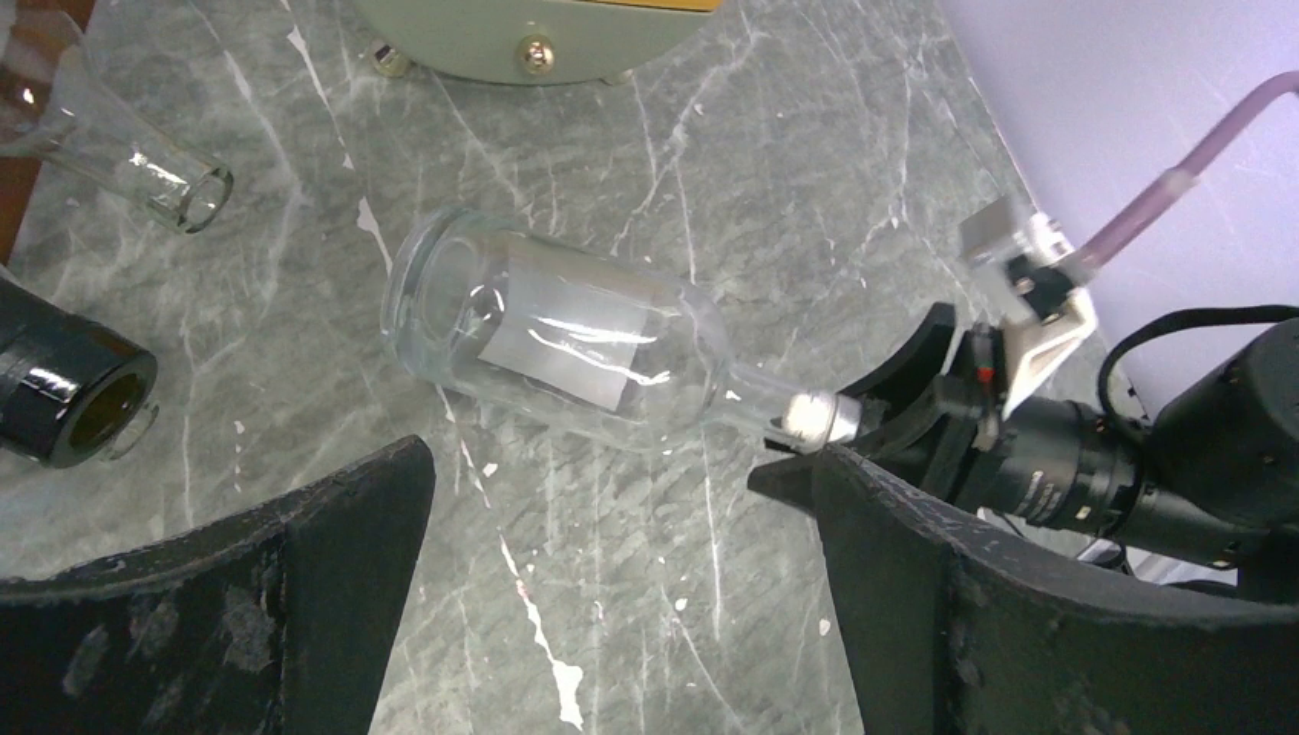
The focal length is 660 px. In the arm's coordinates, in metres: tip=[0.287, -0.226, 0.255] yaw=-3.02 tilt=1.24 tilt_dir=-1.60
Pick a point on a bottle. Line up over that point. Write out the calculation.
Bottle: pixel (69, 123)
Where the gripper would land: (454, 528)
Gap right in the picture: about -0.157 m
Gap up in the picture: about 0.112 m
Picture right, in the arm's axes = (cos(yaw), sin(yaw)) = (cos(-3.02), sin(-3.02)) = (-0.993, -0.121)
Picture up, in the arm's axes = (-sin(yaw), cos(yaw)) = (0.121, -0.993)
Move = gap right * picture right + gap up * picture up = -0.157 * (-0.993, -0.121) + 0.112 * (0.121, -0.993) = (0.169, -0.092) m
Target = tip + move = (0.287, -0.226) + (0.169, -0.092) = (0.456, -0.318) m
Distance to move = sqrt(0.169^2 + (-0.092)^2) = 0.192 m
Already lined up (within 0.02 m)? 0.192 >= 0.02, so no
